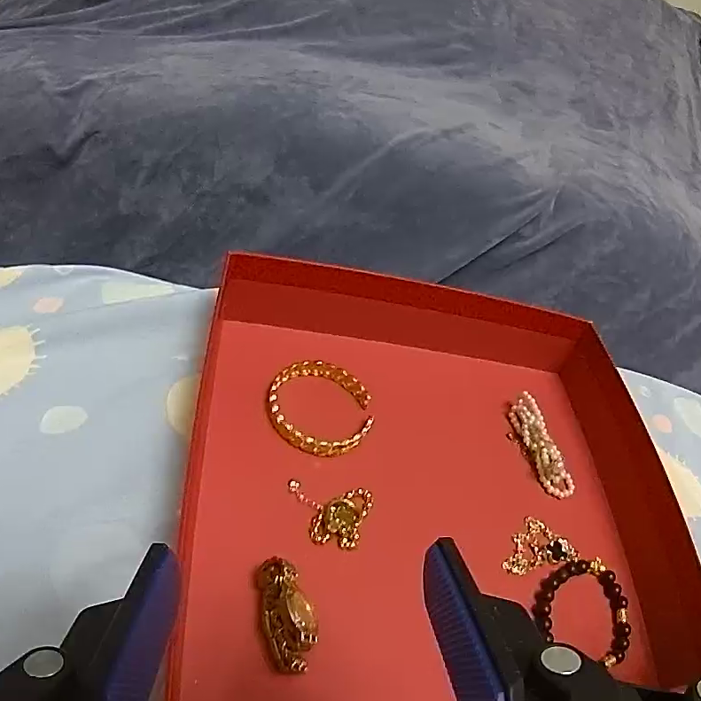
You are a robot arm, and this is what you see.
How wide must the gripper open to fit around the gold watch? 0.022 meters
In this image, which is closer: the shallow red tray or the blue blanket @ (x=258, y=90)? the shallow red tray
